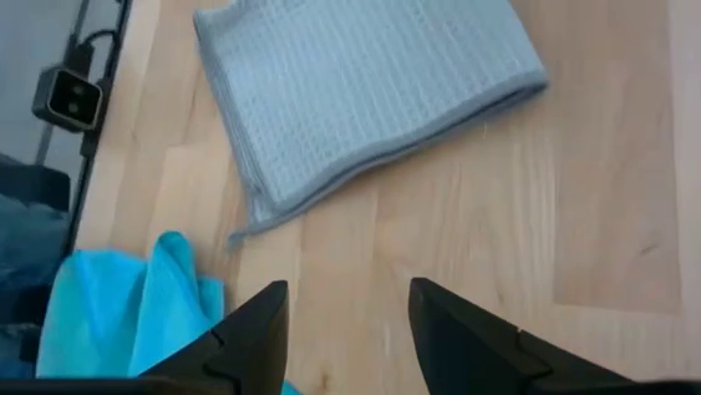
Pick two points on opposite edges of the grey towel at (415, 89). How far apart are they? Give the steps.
Physical size ≈ 21.3 cm
Endpoints: (224, 123), (543, 68)
Apparent size = sqrt((543 - 224)^2 + (123 - 68)^2) = 324 px
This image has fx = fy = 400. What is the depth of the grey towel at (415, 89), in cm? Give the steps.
Distance from the camera = focal length * physical size / apparent size = 400 * 21.3 / 324 = 26.3 cm
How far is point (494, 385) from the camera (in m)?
0.07
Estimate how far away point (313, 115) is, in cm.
27.3
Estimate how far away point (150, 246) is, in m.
0.32
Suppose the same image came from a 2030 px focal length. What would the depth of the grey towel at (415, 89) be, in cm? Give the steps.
Distance from the camera = focal length * physical size / apparent size = 2030 * 21.3 / 324 = 133.5 cm
